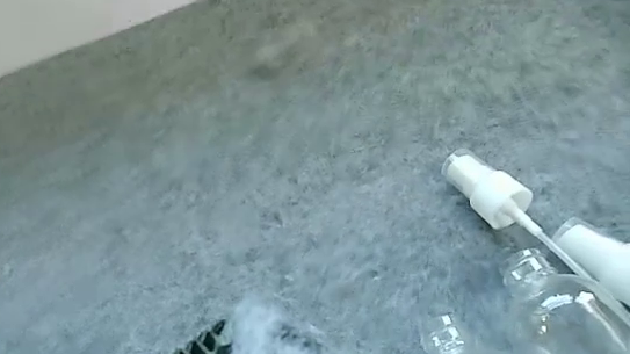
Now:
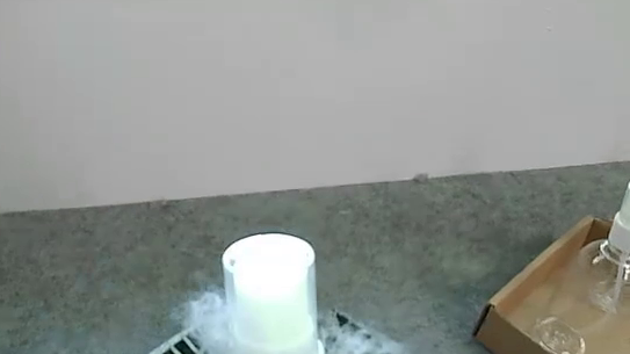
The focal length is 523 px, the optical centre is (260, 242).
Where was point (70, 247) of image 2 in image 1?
[118, 71]
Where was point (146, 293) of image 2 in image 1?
[209, 95]
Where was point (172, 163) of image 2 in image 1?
out of view
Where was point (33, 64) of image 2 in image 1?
out of view
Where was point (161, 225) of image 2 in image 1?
[213, 21]
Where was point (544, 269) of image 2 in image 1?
out of view
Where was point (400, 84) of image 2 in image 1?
out of view
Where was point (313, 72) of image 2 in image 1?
out of view
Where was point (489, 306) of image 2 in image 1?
out of view
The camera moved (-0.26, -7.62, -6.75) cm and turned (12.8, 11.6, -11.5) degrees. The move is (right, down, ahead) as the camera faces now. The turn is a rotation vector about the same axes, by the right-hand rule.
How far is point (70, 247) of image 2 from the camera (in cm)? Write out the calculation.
Match in image 1: (118, 71)
Lens distortion: small
With the camera's turn undone = (118, 71) rotated by (-12.8, -11.6, 11.5) degrees = (35, 150)
Shift in y = 150 − 247 = -97 px
Pixels from centre = 150 − 242 = -92 px
Depth = (focal length × move down − pixels from centre × move ahead) / shift = (523 × (-7.62) − (-92) × (-6.75)) / (-97) = (-3985.26 − 621) / (-97) = -4606.26 / (-97) = 47.5 cm
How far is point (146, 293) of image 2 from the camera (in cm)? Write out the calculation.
Match in image 1: (209, 95)
Lens distortion: small
With the camera's turn undone = (209, 95) rotated by (-12.8, -11.6, 11.5) degrees = (122, 194)
Shift in y = 194 − 293 = -99 px
Pixels from centre = 194 − 242 = -48 px
Depth = (focal length × move down − pixels from centre × move ahead) / shift = (523 × (-7.62) − (-48) × (-6.75)) / (-99) = (-3985.26 − 324) / (-99) = -4309.26 / (-99) = 43.5 cm
